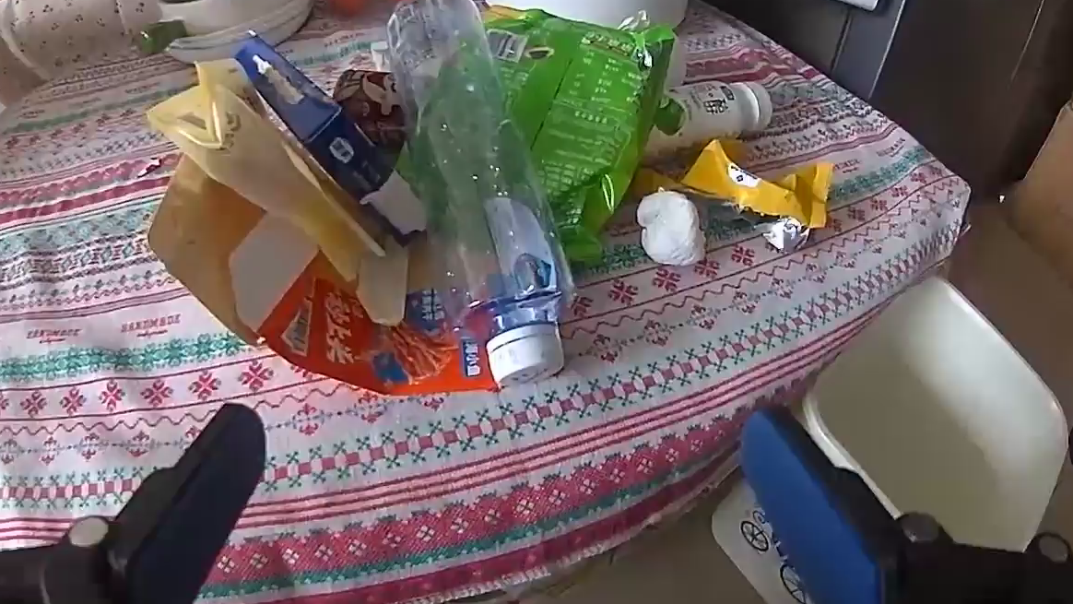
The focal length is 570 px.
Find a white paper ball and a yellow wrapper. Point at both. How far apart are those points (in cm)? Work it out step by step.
White paper ball: at (669, 228), depth ~ 31.1 cm
Yellow wrapper: at (757, 186), depth ~ 30.7 cm
Difference across the image ~ 6.0 cm
Depth difference = 31.1 - 30.7 = 0.4 cm
Distance = sqrt(difference across the image**2 + depth difference**2) = sqrt(6.0**2 + 0.4**2) = 6.0 cm
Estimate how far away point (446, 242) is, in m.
0.255
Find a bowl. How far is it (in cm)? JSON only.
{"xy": [241, 2], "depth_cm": 44.8}
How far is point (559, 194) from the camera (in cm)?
31.6
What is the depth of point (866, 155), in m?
0.404
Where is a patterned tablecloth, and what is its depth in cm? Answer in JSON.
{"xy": [93, 371], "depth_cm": 24.8}
